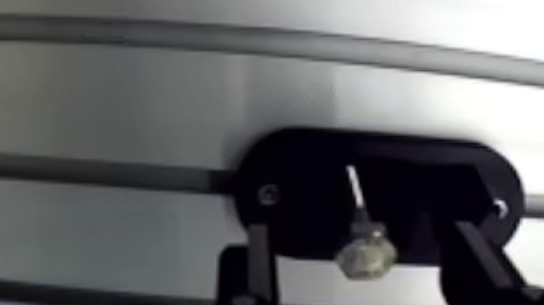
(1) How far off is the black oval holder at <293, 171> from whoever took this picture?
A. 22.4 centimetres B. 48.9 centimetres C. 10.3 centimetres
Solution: A
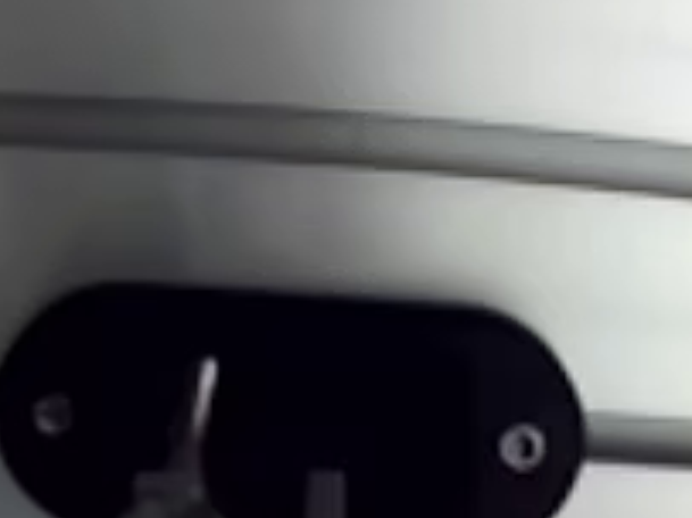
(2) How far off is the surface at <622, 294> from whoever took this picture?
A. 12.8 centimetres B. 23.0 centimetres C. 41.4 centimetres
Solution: B
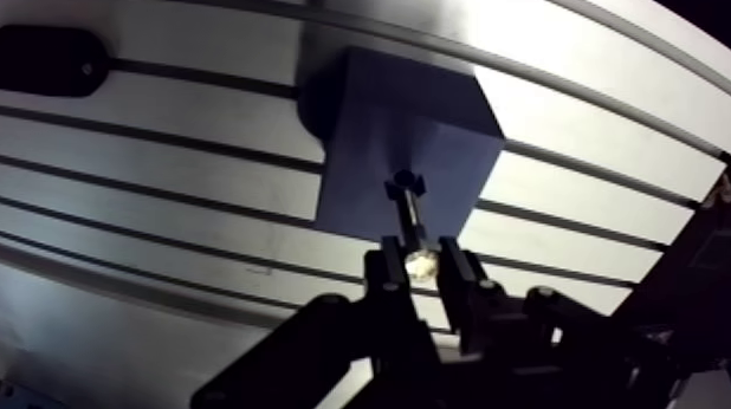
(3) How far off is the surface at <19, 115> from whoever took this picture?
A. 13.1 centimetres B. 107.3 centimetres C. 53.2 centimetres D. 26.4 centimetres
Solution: D
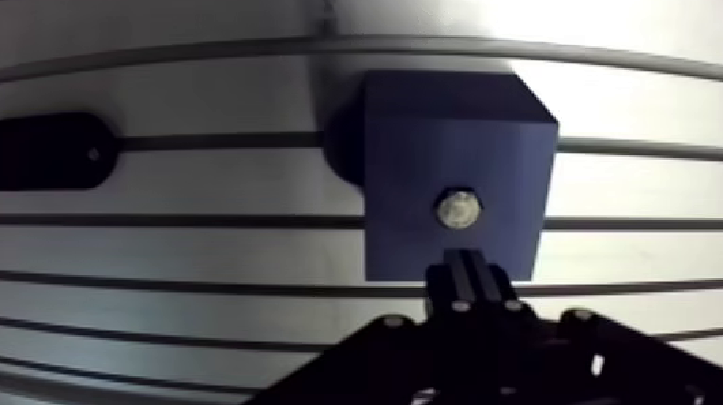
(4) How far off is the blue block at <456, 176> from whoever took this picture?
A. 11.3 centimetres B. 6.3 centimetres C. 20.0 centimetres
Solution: C
